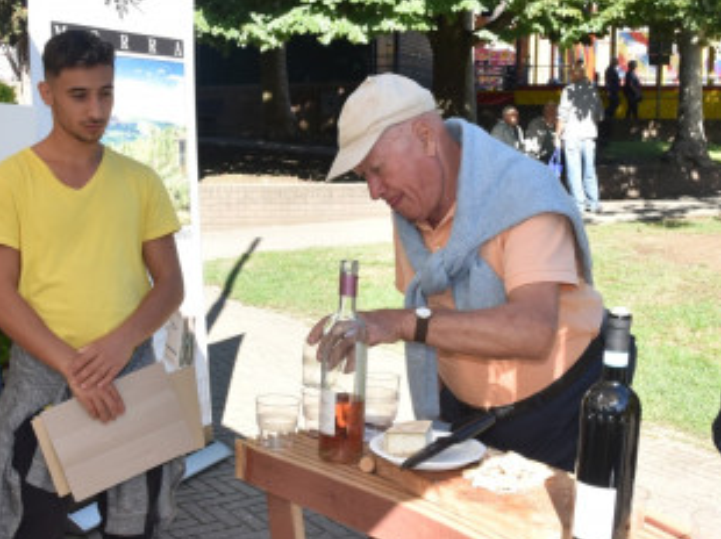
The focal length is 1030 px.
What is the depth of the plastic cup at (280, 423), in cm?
286.2
